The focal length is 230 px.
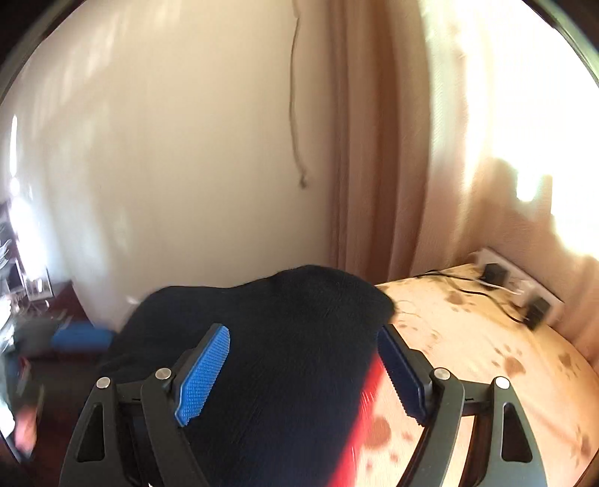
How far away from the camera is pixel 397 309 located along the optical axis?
0.32 meters

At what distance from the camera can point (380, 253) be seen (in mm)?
768

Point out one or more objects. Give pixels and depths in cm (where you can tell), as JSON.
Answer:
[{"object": "dark garment", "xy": [284, 355]}, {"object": "white power strip", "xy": [516, 284]}, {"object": "paw-print sheet", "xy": [486, 355], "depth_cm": 21.5}, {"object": "curtain", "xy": [374, 149], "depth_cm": 64.1}]

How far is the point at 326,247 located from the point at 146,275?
0.84 m

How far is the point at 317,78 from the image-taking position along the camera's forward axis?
26.17 inches

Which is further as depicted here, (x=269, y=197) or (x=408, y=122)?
(x=269, y=197)

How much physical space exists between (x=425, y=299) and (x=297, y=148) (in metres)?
0.71

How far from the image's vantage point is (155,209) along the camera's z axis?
75.2cm

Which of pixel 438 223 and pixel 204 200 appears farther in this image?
pixel 204 200

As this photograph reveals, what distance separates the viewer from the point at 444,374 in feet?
0.21

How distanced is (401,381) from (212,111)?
0.90 metres

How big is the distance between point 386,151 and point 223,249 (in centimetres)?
71.9

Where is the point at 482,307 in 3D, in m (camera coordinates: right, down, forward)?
(0.305, 0.077, 0.297)

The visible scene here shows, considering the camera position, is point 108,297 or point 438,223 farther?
point 108,297

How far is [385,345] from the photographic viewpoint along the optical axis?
95 mm

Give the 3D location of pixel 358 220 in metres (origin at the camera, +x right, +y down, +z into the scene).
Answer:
(0.196, -0.146, 0.779)

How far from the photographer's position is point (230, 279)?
0.99 metres

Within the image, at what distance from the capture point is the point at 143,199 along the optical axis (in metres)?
0.72
